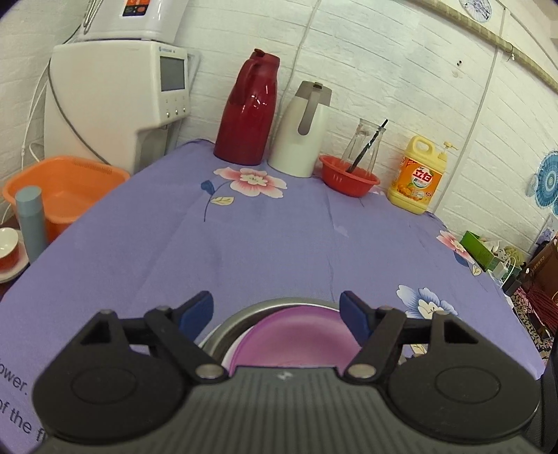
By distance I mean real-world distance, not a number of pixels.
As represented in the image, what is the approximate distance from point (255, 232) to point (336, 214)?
0.23 meters

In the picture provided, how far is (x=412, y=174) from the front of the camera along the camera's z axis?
73.4cm

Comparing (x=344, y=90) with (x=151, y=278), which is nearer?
(x=151, y=278)

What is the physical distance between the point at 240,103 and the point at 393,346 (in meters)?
0.65

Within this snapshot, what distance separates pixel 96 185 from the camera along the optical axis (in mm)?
572

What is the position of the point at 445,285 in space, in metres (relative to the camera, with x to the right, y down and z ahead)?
(0.313, 0.106, 0.439)

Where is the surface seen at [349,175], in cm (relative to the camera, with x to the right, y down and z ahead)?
(15.8, -14.6, 64.6)

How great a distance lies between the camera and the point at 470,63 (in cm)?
61.3

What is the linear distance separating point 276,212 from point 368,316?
0.38 meters

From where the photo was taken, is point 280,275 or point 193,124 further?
point 193,124

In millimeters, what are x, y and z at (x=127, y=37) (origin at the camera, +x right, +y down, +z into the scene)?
(-408, -492, 423)

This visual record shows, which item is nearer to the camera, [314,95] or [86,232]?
[86,232]

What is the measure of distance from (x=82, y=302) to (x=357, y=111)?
0.83m

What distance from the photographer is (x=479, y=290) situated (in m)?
0.47

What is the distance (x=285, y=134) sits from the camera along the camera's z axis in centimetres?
64.9

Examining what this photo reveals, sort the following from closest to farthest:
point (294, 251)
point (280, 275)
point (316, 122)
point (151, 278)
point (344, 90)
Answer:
point (151, 278)
point (280, 275)
point (294, 251)
point (316, 122)
point (344, 90)

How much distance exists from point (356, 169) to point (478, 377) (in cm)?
69.2

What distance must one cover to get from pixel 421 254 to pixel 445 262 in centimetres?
7.5

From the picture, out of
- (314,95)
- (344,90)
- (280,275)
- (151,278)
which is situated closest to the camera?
(151,278)

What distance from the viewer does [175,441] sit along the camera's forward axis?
0.113ft

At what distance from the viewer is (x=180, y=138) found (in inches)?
30.74

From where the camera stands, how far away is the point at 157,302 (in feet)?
0.75

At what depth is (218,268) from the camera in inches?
11.82
